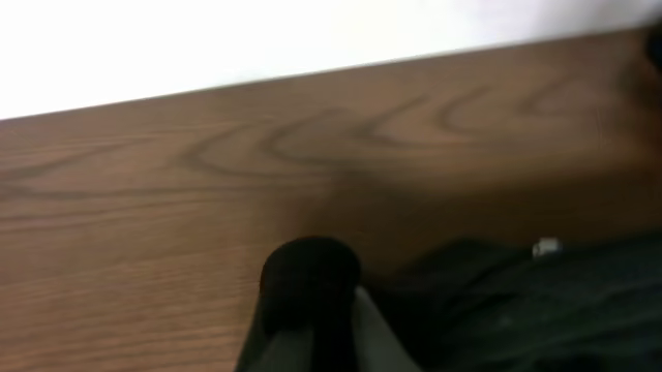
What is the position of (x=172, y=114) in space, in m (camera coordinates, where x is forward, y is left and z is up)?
(0.402, 0.194, 0.087)

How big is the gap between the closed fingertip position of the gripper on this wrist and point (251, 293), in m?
0.231

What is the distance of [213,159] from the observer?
37.1cm

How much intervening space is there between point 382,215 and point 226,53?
0.249 meters

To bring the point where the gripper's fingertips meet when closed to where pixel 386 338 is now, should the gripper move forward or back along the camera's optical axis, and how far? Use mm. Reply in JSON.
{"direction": "back", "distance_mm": 30}

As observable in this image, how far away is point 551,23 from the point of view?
16.64 inches

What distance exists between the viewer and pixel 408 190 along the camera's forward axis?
0.350 meters

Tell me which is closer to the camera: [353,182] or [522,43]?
[353,182]

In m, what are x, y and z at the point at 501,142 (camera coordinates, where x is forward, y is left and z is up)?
(0.375, -0.188, 0.050)

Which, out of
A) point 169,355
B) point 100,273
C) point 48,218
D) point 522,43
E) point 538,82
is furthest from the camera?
point 522,43

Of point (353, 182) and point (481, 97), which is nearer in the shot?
point (353, 182)

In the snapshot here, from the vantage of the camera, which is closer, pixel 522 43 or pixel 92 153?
pixel 92 153

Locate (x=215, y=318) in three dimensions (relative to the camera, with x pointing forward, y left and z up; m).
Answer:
(0.296, 0.104, -0.117)

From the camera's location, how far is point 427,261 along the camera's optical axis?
1.020ft

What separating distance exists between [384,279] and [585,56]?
401 mm

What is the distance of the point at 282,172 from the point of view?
14.29 inches

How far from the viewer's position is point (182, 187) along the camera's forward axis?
0.356 metres

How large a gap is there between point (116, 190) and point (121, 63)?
0.456 ft

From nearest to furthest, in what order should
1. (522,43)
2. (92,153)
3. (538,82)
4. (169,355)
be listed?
1. (169,355)
2. (92,153)
3. (538,82)
4. (522,43)

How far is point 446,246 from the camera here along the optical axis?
12.64 inches

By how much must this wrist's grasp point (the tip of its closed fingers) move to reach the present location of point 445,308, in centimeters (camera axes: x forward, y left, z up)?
(18.6, -9.5, -6.9)

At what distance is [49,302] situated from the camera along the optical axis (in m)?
0.304

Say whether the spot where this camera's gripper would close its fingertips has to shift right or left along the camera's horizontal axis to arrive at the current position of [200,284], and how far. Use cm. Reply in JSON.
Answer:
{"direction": "left", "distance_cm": 12.3}

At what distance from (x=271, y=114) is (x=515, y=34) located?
0.329 metres

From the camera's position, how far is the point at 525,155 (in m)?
0.367

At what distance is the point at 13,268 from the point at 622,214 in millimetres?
599

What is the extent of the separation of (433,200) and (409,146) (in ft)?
0.228
